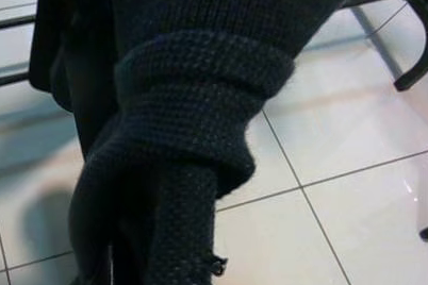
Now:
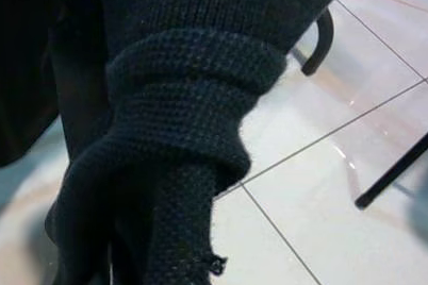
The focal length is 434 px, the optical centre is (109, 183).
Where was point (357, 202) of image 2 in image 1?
[422, 233]
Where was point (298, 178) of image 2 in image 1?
[364, 194]
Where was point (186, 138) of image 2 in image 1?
on the gripper
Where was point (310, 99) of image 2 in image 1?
[396, 116]
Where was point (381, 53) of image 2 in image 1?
out of view
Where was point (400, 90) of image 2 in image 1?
out of view
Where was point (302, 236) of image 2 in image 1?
[354, 254]
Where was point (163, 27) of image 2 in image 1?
on the gripper
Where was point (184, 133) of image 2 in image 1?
on the gripper
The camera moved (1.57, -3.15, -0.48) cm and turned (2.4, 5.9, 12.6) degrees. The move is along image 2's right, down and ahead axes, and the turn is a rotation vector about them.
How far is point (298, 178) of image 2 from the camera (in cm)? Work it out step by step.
In image 1: (364, 194)
Lens distortion: small
Without the rotation = (364, 194) rotated by (-2.4, -5.9, -12.6) degrees = (306, 163)
Parallax in y = 163 - 178 = -15 px
Pixels from centre = 163 - 183 = -20 px
Depth = (focal length * move down - pixels from centre * move ahead) / parallax = (434 * (-3.15) - (-20) * (-0.48)) / (-15) = (-1367.1 - 9.6) / (-15) = -1376.7 / (-15) = 91.8 cm
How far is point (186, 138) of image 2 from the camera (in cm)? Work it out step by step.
In image 1: it moves with the camera, so can't triangulate
Depth by eye ~ 6.2 cm
